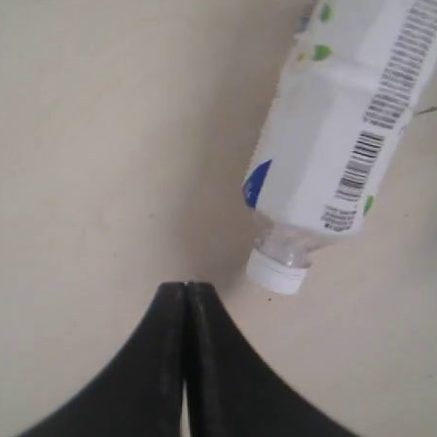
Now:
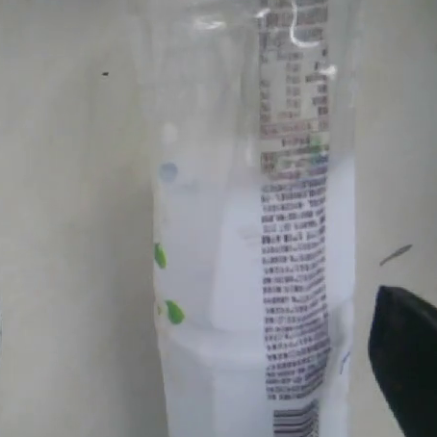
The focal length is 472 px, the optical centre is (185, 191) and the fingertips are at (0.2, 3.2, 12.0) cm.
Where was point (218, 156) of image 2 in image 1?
out of view
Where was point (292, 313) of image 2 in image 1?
[405, 64]
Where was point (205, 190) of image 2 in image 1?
out of view
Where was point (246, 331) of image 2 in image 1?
[374, 67]
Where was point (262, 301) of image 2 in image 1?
[391, 50]
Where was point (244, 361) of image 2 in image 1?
[362, 87]
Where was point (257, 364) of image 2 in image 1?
[370, 91]
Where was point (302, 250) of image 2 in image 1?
[427, 27]
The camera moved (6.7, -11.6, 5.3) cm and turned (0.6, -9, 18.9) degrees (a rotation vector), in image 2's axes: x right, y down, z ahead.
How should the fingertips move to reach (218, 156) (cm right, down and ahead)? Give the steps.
Same point in image 1: out of view, so can't triangulate
Depth ≈ 11.5 cm
Right of the camera = (x - centre x) × depth / focal length = (218 - 185) × 11.5 / 472 = 0.8 cm
Down from the camera = (y - centre y) × depth / focal length = (156 - 191) × 11.5 / 472 = -0.9 cm
Offset = (right, down, depth) - fingertips = (0.8, -0.9, 11.5) - (0.2, 3.2, 12.0) = (0.6, -4.1, -0.5) cm
Between the fingers? no
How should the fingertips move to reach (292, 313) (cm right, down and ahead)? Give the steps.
Same point in image 1: (405, 64)
Lens distortion: small
With the camera's turn undone = (405, 64) rotated by (-0.6, 9, -18.9) degrees = (442, -23)
Parallax in y = -23 - 313 = -336 px
Pixels from centre = -23 - 191 = -214 px
Depth = (focal length × move down - pixels from centre × move ahead) / parallax = (472 × (-11.6) - (-214) × 5.3) / (-336) = (-5475.2 - (-1134.2)) / (-336) = -4341 / (-336) = 12.9 cm
Right of the camera = (x - centre x) × depth / focal length = (292 - 185) × 12.9 / 472 = 2.9 cm
Down from the camera = (y - centre y) × depth / focal length = (313 - 191) × 12.9 / 472 = 3.3 cm
Offset = (right, down, depth) - fingertips = (2.9, 3.3, 12.9) - (0.2, 3.2, 12.0) = (2.7, 0.1, 0.9) cm
Between the fingers? maybe
